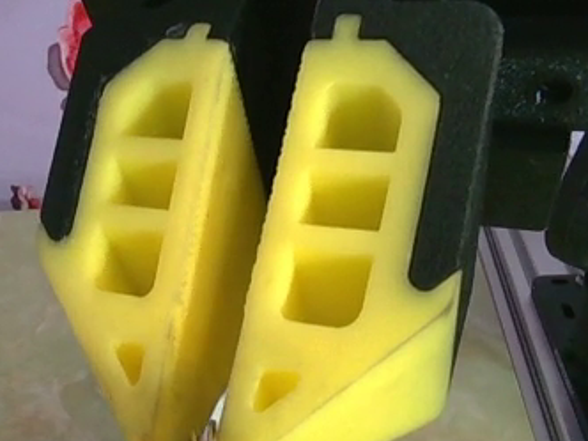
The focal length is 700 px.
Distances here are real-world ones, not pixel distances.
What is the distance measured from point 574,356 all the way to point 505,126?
338 millimetres

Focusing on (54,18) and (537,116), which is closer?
(537,116)

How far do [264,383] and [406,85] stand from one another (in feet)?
0.145

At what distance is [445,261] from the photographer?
8.9 centimetres

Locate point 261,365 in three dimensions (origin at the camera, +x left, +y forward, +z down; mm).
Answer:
(4, 90, 19)

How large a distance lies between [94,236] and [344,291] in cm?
3.8

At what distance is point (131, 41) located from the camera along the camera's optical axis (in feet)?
0.374

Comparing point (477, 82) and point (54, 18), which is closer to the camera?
point (477, 82)

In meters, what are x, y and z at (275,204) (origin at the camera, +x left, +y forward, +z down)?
(0.003, 0.097, -0.002)

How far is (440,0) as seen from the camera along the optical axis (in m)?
0.102

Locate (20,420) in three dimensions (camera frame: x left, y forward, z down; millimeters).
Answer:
(181, 433, 132)

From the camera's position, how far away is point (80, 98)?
0.111m

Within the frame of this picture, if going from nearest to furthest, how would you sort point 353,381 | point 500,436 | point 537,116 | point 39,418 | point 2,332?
point 353,381 < point 537,116 < point 500,436 < point 39,418 < point 2,332

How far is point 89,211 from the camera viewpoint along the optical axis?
10.4 centimetres

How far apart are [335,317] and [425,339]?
16 mm

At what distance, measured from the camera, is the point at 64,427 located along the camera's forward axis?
1.393 ft

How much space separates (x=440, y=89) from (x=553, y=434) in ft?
1.193

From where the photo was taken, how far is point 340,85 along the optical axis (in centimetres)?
10.1

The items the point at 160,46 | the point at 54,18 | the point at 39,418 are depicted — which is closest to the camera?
the point at 160,46

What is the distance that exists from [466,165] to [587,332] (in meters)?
0.357

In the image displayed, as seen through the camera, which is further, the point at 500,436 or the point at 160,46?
the point at 500,436

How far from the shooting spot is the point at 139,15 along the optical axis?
0.117 m

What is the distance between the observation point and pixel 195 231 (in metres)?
0.100
